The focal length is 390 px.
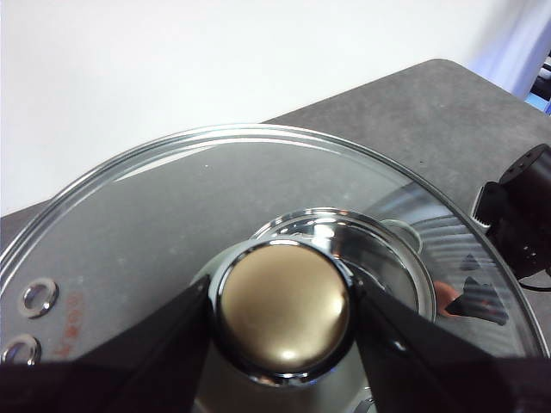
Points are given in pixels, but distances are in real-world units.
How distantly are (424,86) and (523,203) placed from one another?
27.90 inches

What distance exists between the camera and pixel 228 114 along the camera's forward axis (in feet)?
2.69

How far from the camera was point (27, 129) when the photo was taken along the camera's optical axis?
599 millimetres

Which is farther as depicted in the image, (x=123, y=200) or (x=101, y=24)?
(x=101, y=24)

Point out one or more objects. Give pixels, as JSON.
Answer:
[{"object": "lid", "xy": [155, 215]}, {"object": "pot", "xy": [399, 231]}]

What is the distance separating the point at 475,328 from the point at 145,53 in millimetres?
615

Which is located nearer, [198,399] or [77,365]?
[77,365]

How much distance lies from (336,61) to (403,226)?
2.520 ft

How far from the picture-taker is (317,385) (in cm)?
11.8

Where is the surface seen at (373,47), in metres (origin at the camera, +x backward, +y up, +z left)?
(-0.947, 0.385, -0.220)

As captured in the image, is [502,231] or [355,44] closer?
[502,231]

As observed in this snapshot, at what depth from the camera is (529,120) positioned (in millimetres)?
927

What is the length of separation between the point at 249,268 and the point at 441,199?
0.478 ft

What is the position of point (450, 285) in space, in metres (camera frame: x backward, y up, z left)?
(-0.216, -0.043, -0.093)

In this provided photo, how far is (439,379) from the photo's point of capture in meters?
0.07

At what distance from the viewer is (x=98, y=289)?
208mm

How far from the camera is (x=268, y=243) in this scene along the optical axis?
0.382 feet

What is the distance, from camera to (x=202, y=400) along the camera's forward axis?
11.8cm
